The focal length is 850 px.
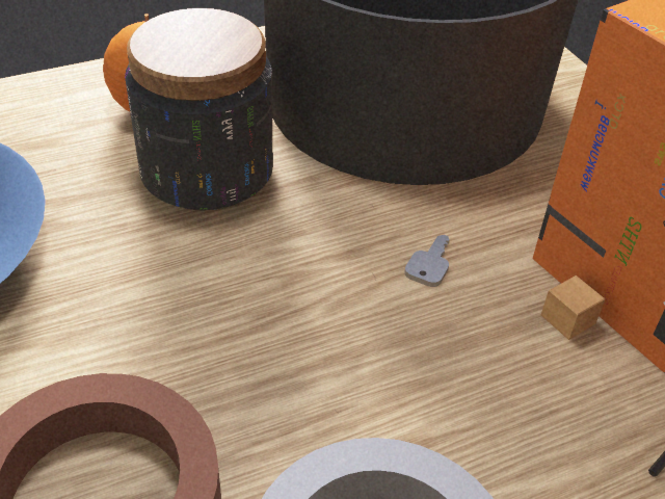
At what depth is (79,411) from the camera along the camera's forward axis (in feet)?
1.262

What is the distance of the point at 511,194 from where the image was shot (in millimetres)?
536

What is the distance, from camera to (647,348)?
442 millimetres

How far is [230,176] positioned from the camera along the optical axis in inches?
19.46

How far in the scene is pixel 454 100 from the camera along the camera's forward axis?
495 mm

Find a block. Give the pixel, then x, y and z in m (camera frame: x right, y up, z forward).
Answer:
(573, 307), at (0.123, -0.030, 0.441)

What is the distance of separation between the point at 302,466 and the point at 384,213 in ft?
0.647

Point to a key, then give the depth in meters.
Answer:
[429,264], 0.483 meters

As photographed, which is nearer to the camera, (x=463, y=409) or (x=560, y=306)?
(x=463, y=409)

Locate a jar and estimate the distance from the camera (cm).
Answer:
(201, 107), 45.9 cm

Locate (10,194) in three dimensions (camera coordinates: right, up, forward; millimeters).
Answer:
(-189, 32, 496)

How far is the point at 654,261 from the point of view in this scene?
41.6 centimetres

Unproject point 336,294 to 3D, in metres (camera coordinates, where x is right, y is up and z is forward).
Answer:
(0.002, -0.025, 0.469)

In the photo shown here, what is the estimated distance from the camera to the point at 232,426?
1.329ft

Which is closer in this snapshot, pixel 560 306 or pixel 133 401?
pixel 133 401

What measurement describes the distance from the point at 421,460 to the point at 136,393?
131 mm

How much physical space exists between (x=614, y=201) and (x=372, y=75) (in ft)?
0.498

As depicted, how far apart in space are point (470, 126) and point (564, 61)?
18.0cm

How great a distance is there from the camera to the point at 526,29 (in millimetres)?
477
